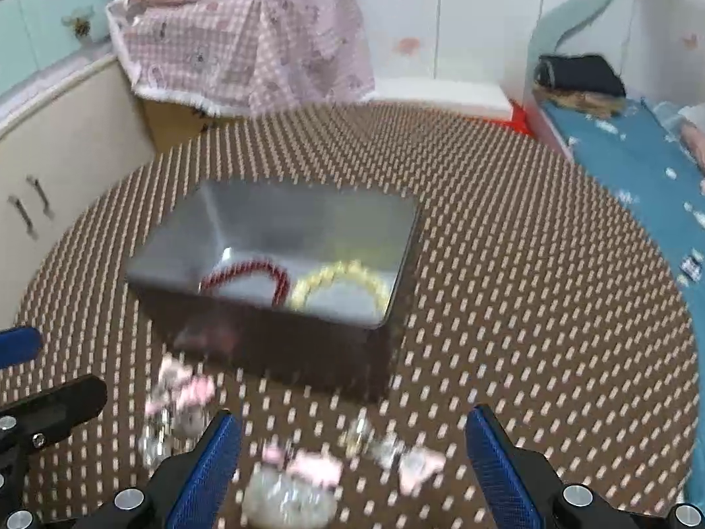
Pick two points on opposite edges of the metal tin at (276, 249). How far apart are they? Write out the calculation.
Physical size ≈ 11.4 cm
Edges: (248, 372), (292, 183)
Size in pixels = √((292 − 248)² + (372 − 183)²) = 194 px
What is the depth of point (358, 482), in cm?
18.6
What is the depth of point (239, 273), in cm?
27.7
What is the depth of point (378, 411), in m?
0.210
